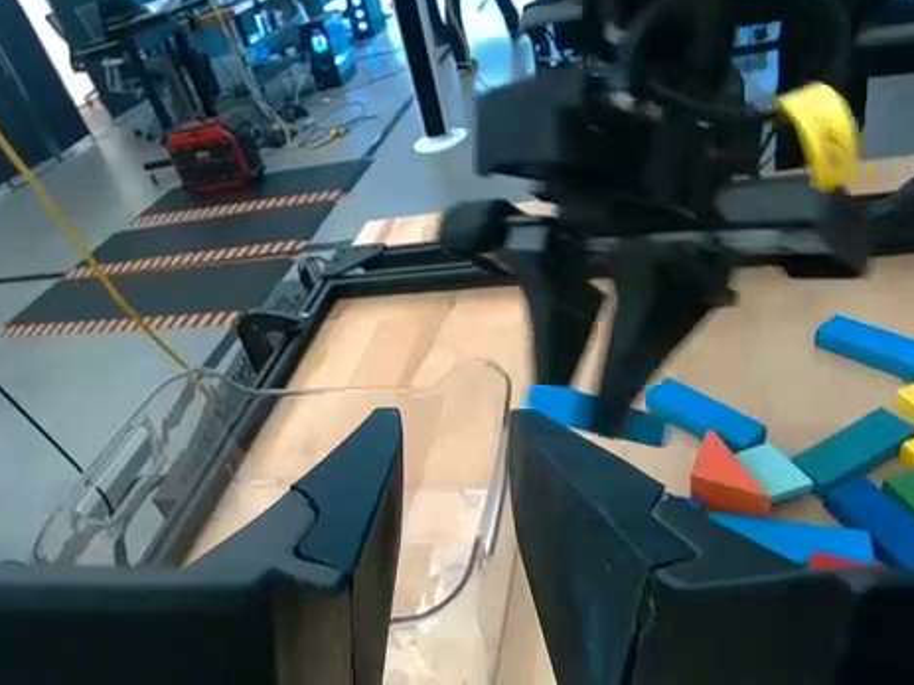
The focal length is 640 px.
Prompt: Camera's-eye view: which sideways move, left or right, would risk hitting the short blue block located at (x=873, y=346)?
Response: Right

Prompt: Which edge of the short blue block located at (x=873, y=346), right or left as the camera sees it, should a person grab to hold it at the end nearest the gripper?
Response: Left

